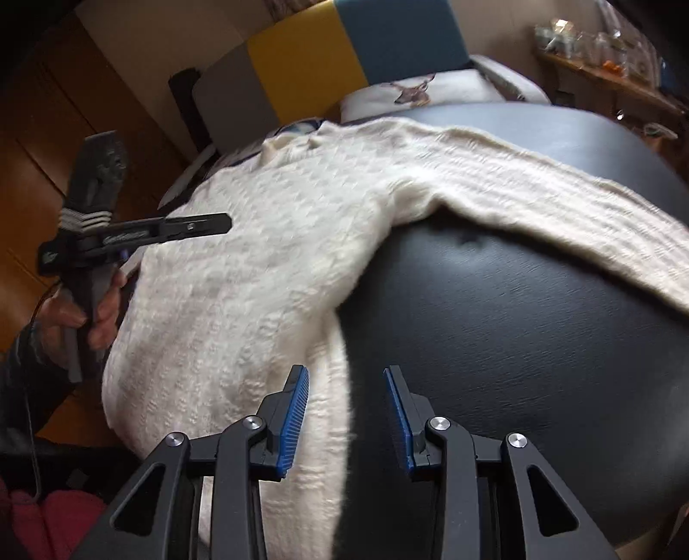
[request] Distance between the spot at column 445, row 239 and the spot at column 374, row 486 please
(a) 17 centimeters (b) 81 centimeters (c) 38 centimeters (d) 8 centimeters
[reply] (a) 17 centimeters
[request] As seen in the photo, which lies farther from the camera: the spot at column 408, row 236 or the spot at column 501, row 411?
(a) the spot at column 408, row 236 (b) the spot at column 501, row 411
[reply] (a) the spot at column 408, row 236
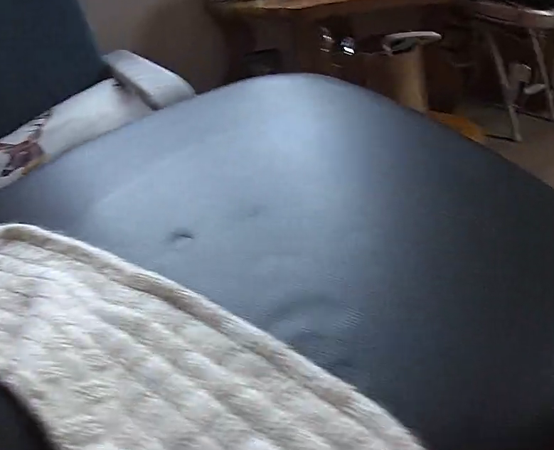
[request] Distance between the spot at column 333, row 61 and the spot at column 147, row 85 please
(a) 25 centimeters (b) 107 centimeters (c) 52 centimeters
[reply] (c) 52 centimeters
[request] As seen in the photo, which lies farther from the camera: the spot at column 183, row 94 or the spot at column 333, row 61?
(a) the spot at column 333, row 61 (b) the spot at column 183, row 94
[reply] (a) the spot at column 333, row 61
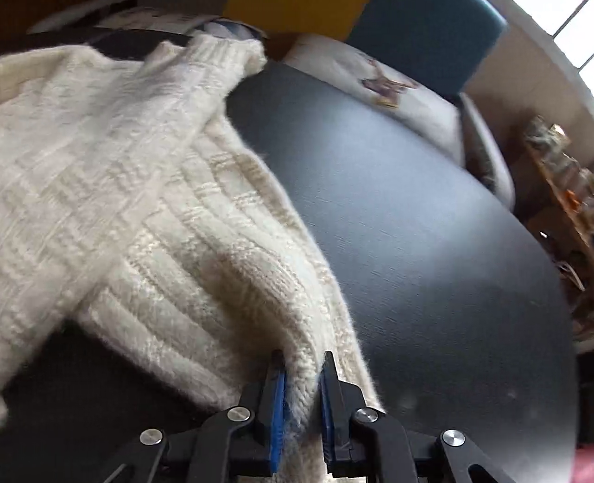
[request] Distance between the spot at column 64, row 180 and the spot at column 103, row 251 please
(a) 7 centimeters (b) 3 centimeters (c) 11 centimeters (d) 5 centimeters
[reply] (d) 5 centimeters
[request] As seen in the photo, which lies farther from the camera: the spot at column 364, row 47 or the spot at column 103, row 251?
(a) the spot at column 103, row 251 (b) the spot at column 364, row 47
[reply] (b) the spot at column 364, row 47
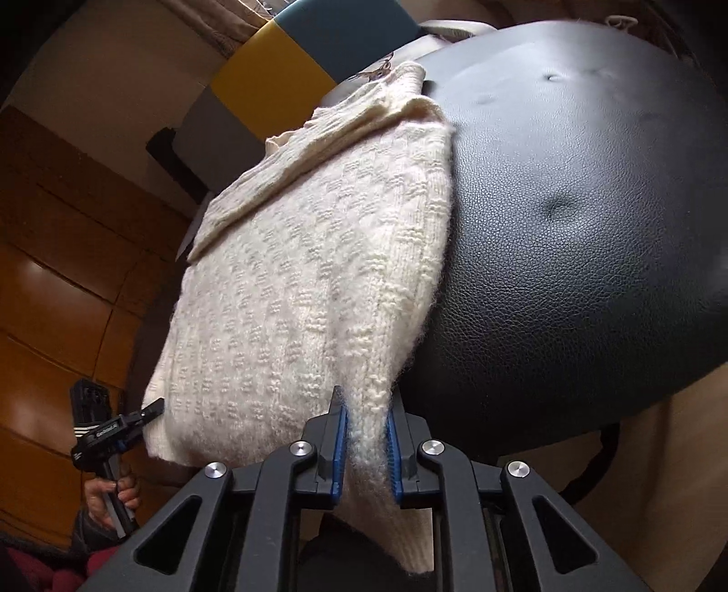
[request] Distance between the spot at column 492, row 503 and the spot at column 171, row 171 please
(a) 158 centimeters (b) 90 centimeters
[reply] (a) 158 centimeters
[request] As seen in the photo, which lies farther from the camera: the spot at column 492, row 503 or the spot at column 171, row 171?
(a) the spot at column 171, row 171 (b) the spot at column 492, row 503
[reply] (a) the spot at column 171, row 171
